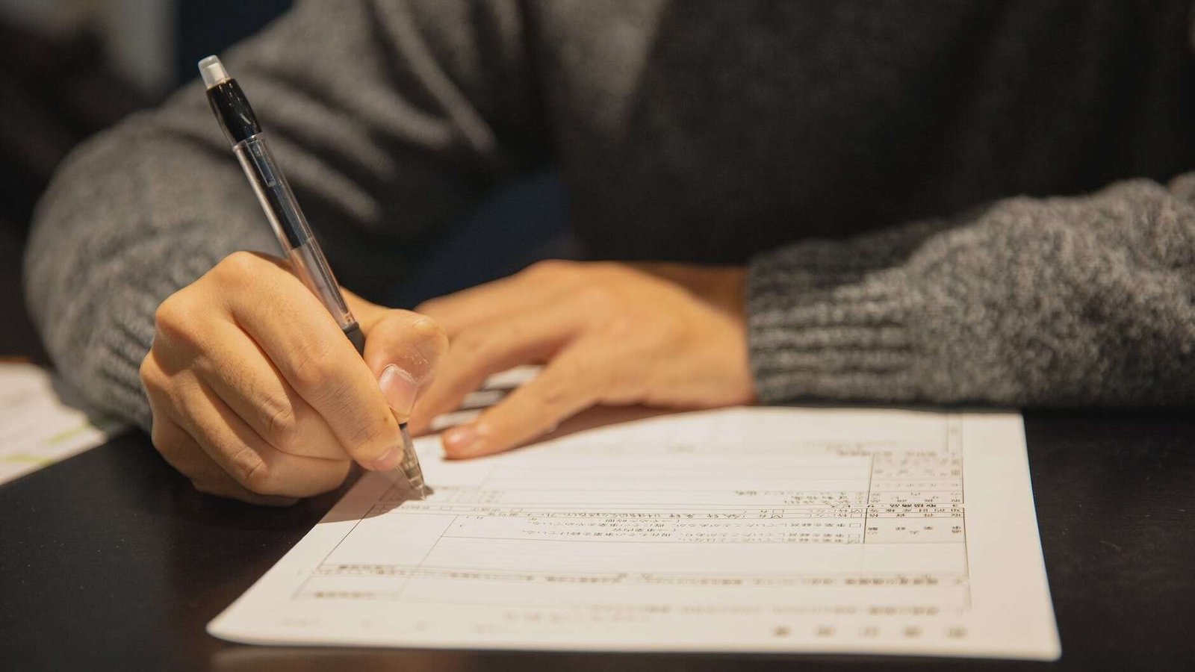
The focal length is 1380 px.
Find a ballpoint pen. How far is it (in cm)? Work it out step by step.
Pixel: (290, 218)
Edges: (207, 60), (426, 494)
Span in the image = √((426 - 207)² + (494 - 60)²) = 486 px
Real span ≈ 13.5 cm
Depth = focal length · real span / span in the image = 1380 · 13.5 / 486 = 38.3 cm
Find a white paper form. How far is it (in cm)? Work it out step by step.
Pixel: (686, 546)
Edges: (208, 629), (1033, 522)
Span in the image = √((1033 - 208)² + (629 - 522)²) = 832 px
Real span ≈ 21.5 cm
Depth = focal length · real span / span in the image = 1380 · 21.5 / 832 = 35.7 cm
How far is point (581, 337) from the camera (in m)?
0.46
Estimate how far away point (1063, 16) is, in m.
0.55
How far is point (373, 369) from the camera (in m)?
0.38
